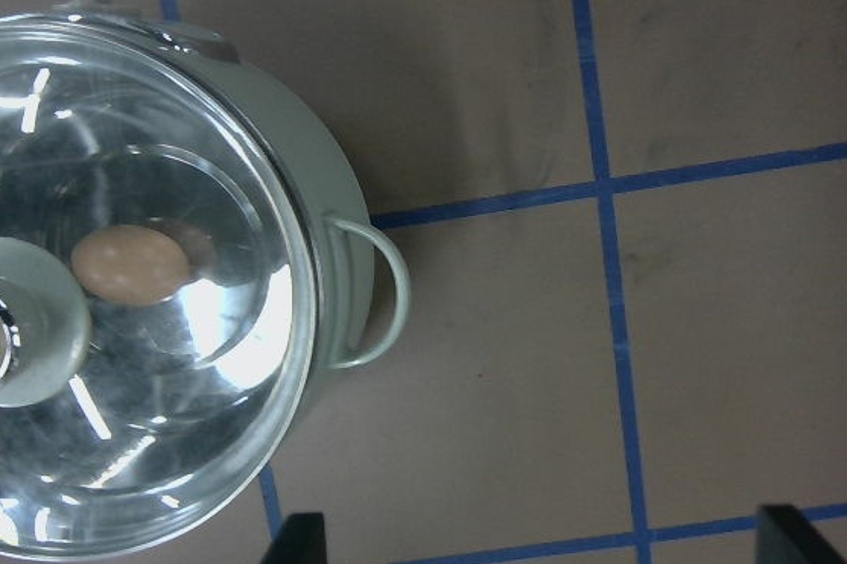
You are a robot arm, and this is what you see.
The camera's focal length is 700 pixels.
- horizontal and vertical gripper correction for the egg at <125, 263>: 20.1cm to the left, then 3.9cm up
